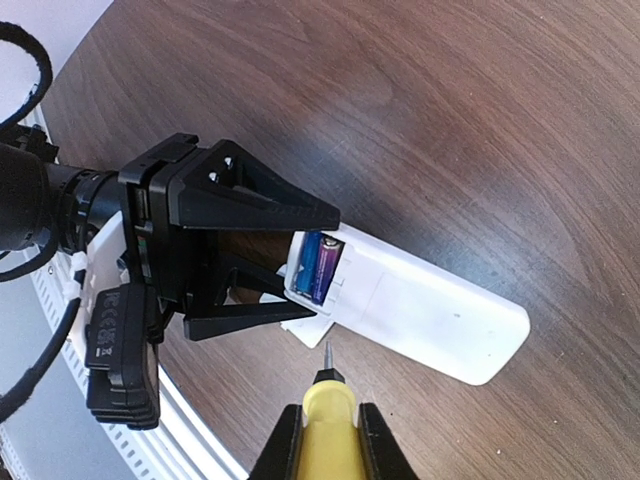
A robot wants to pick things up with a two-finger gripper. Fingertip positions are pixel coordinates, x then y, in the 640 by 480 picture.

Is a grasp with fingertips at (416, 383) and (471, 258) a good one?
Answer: Yes

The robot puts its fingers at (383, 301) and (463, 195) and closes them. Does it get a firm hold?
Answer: No

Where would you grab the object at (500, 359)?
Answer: [[393, 367], [450, 252]]

